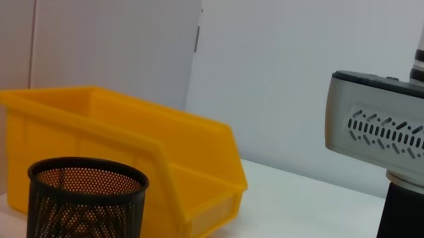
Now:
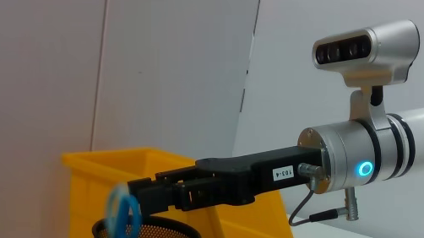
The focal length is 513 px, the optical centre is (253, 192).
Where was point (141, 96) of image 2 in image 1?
[83, 29]
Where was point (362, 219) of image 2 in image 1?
[318, 164]
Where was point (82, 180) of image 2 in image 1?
[18, 119]
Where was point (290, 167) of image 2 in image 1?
moved
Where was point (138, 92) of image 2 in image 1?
[80, 25]
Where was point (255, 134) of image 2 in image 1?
[209, 76]
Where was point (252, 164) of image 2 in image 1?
moved
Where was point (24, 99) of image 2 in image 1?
out of view
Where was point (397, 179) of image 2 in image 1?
hidden
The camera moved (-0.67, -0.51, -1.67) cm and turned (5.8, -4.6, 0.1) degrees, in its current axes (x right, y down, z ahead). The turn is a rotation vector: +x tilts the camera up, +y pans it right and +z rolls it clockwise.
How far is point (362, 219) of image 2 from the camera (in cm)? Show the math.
Same point in image 1: (318, 164)
Lens distortion: small
Corrected for the turn = (318, 164) rotated by (-5.8, 4.6, -0.1) degrees = (360, 216)
Disparity in y = 216 - 219 = -3 px, too small to triangulate
Depth by eye ≈ 89.9 cm
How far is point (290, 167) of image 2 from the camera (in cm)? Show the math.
Same point in image 1: it moved, so can't triangulate
Depth by eye ≈ 38.4 cm
